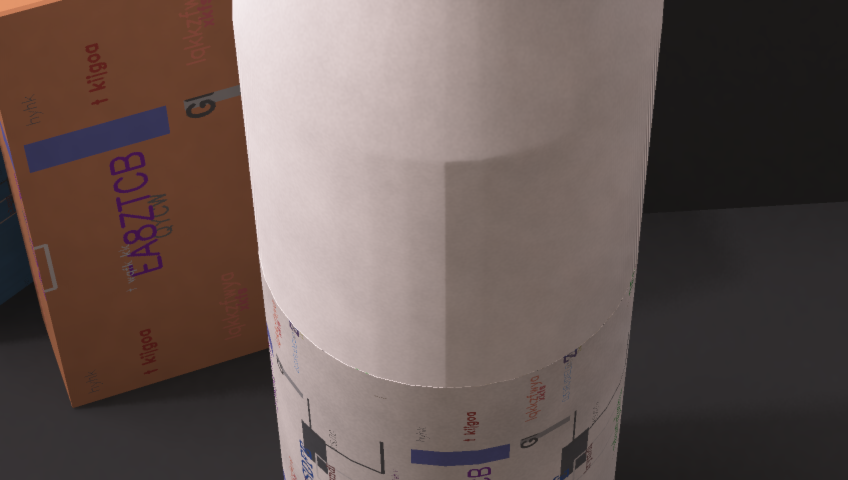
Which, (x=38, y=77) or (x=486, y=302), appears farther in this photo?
(x=38, y=77)

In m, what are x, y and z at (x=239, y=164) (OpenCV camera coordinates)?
(-0.051, -0.021, 0.616)

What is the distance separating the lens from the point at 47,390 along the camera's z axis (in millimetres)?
679

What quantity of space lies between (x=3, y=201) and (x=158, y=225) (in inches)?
2.70

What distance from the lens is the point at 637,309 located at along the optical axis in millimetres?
695

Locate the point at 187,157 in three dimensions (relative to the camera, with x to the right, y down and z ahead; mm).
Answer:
(-64, -22, 606)

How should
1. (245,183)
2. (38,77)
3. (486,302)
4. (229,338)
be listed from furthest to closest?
(229,338) > (245,183) > (38,77) > (486,302)

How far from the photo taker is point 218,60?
0.582 m

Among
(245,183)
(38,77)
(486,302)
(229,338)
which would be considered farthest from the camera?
(229,338)

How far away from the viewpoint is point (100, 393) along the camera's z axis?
2.210 ft

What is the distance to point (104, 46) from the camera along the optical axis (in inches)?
22.16

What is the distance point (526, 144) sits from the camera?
431mm

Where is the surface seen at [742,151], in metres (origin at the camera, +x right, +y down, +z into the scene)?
(0.099, -0.028, 0.697)

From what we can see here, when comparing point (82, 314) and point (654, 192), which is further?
point (654, 192)

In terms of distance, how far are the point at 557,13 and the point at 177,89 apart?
183mm

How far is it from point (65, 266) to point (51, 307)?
0.017 meters

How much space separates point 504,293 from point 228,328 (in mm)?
219

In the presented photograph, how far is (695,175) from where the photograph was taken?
2.313 ft

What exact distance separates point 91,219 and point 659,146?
0.184 meters

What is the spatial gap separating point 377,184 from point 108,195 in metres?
0.183

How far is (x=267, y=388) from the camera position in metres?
0.679

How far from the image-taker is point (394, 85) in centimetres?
42.5

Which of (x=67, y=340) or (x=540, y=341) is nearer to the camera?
(x=540, y=341)
